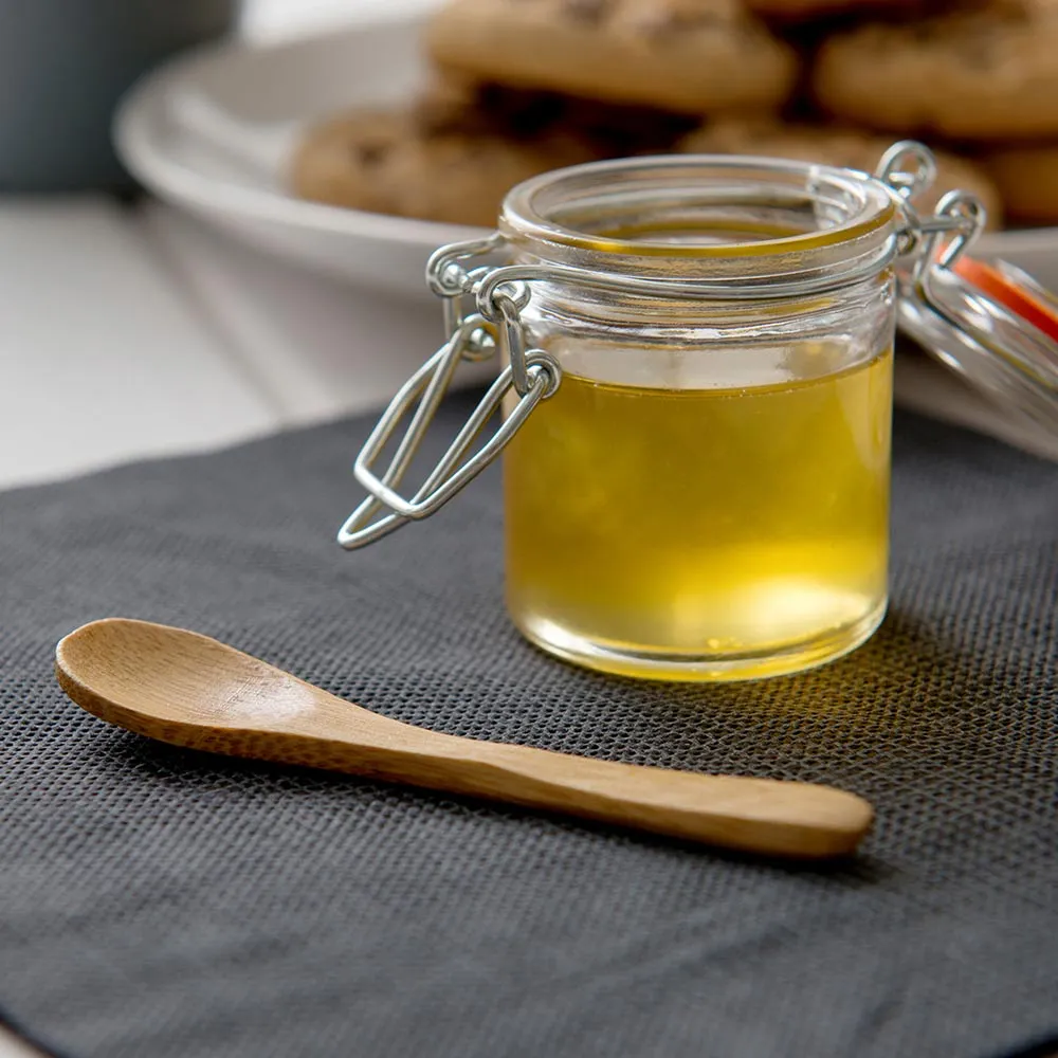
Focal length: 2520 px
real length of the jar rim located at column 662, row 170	4.9 cm.
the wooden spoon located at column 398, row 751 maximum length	9.5 cm.
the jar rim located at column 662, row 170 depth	33.2 cm.
